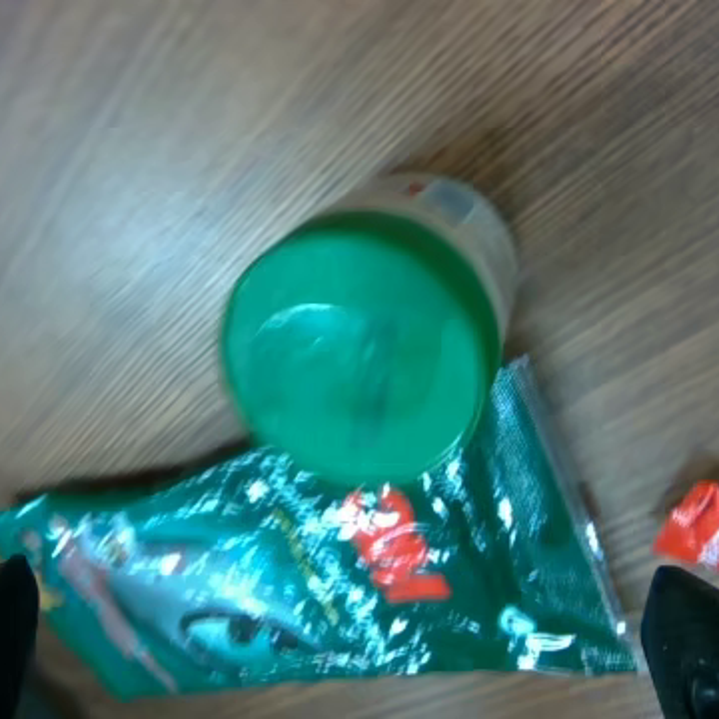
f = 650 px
the packet @ 250,578 horizontal side vs hand: left
fingertip plane to the packet @ 250,578: 15.1 cm
